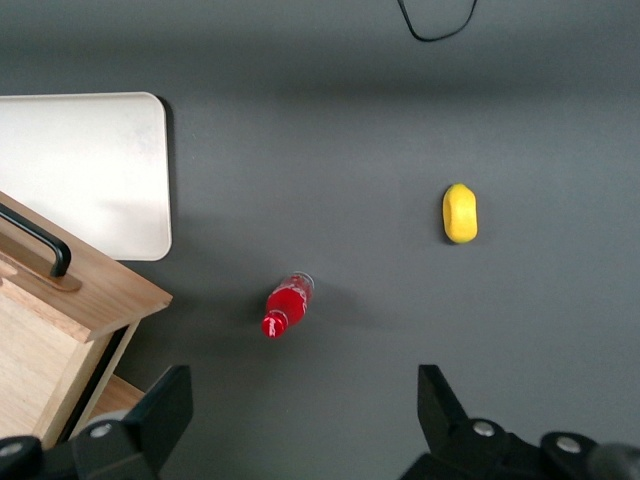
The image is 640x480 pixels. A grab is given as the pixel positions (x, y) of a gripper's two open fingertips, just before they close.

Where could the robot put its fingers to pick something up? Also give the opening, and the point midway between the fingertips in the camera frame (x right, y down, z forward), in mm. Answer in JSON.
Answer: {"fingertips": [[250, 313], [306, 317]], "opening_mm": 68, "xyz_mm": [-56, 91, 468]}

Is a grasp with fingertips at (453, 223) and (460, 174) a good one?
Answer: No

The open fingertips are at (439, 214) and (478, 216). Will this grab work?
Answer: Yes

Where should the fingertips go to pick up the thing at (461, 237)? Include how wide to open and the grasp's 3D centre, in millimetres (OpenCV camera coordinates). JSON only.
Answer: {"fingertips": [[438, 214], [477, 211]], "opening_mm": 57, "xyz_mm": [197, -40, 570]}

